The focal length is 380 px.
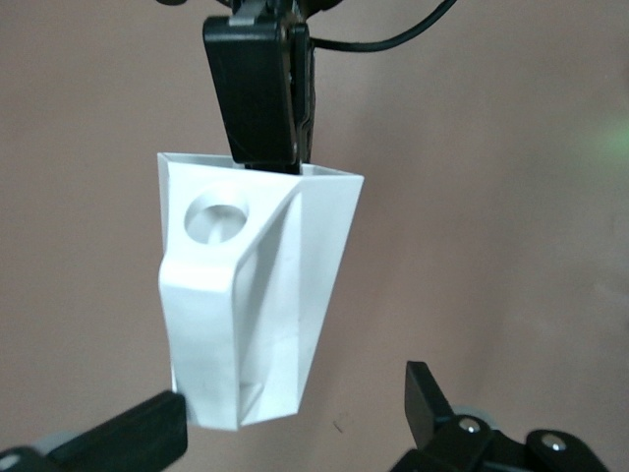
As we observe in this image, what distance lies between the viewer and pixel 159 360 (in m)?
0.510

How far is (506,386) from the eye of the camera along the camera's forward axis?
0.534m

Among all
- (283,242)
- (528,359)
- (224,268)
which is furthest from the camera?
(528,359)

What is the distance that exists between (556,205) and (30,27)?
785mm

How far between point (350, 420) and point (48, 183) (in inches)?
20.63

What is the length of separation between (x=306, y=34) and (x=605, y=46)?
2.009 feet

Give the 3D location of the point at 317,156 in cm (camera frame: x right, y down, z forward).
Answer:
(0.1, -11.7, 53.5)

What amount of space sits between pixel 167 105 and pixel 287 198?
1.460 ft

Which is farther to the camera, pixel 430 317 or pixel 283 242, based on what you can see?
pixel 430 317

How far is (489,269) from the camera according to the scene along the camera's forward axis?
0.542 m

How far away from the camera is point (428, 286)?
535 mm

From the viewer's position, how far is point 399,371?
0.526m

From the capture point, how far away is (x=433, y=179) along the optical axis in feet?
1.785

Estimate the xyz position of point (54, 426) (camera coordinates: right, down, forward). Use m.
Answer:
(-0.346, 0.245, 0.497)

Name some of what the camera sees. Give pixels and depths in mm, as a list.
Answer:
- cup (257, 306): 173 mm

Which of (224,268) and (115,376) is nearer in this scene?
(224,268)

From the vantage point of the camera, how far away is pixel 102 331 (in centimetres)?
50.8

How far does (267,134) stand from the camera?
0.196 meters
